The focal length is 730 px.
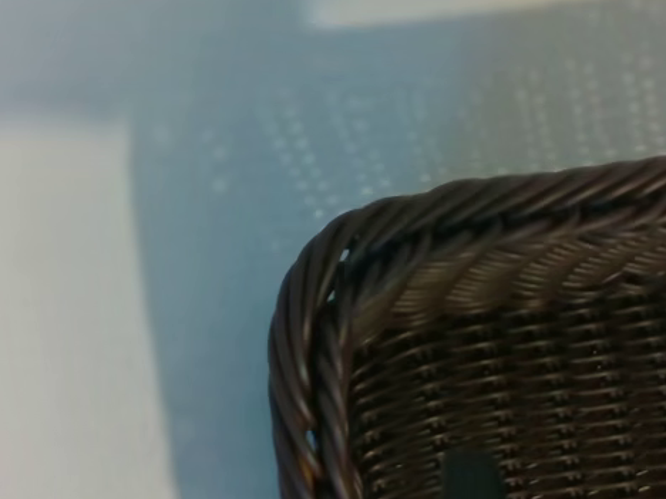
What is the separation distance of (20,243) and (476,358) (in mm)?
155

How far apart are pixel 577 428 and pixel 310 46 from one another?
16.6cm

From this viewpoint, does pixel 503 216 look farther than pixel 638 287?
No

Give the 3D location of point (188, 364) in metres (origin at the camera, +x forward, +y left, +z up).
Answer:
(0.252, 0.049, -0.039)

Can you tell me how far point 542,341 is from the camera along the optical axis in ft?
0.849

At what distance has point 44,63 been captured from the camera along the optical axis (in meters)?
0.240

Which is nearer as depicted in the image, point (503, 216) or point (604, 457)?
point (503, 216)

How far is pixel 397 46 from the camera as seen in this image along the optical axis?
0.856ft

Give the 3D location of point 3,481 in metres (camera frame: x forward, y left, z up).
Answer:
(0.242, 0.105, -0.074)

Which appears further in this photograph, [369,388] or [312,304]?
[369,388]

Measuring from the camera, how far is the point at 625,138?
0.281 meters

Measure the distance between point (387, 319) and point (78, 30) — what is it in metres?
0.136

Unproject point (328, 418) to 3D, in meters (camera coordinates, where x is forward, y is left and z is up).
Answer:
(0.181, 0.001, -0.042)

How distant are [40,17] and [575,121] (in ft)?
0.621

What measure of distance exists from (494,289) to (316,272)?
0.087 m

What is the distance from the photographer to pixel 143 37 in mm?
245

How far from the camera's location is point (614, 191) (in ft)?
0.610

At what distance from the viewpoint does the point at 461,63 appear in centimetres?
26.6

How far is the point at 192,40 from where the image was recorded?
0.814 ft

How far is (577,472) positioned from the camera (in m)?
0.263

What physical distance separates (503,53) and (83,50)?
0.476 ft
